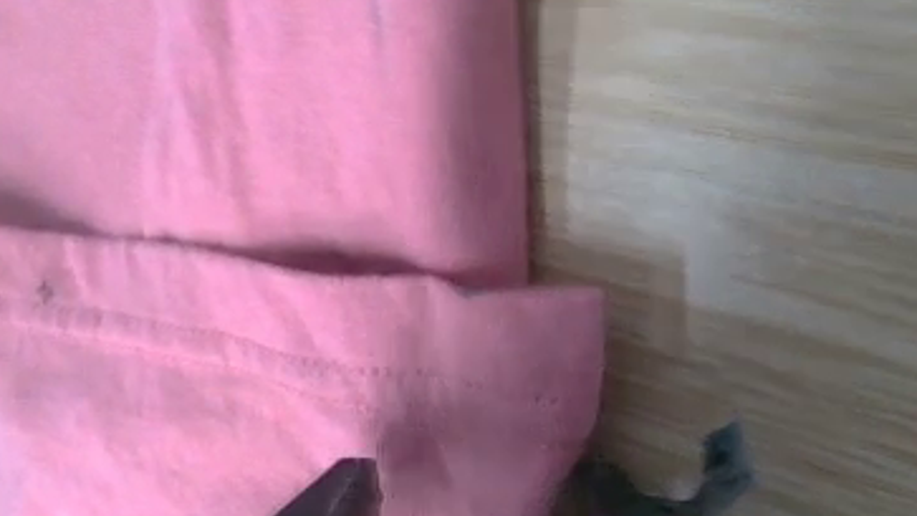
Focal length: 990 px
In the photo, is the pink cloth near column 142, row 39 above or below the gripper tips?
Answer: above
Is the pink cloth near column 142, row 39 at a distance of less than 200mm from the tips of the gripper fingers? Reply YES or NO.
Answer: YES
